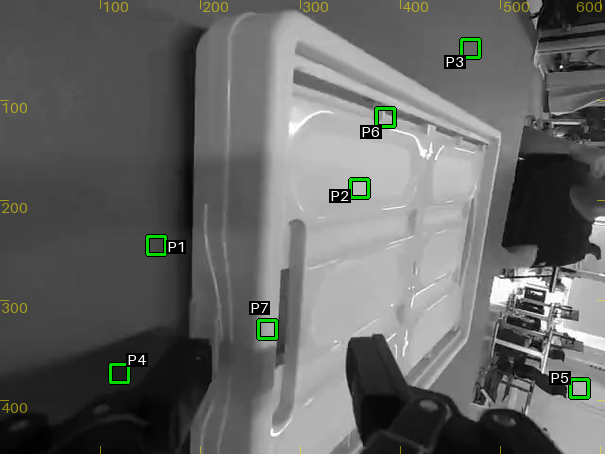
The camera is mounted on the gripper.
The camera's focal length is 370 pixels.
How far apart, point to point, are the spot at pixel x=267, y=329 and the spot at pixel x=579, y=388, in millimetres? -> 7084 millimeters.
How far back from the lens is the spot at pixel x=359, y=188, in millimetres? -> 229 millimeters.
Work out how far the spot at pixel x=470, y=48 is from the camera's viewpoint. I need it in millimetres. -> 455 millimeters.
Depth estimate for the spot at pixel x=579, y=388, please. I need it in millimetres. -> 5437 millimeters.
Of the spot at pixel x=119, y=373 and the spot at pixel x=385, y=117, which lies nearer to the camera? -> The spot at pixel x=119, y=373.
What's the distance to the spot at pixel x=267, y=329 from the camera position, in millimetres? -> 156 millimeters.
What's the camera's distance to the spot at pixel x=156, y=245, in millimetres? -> 162 millimeters.
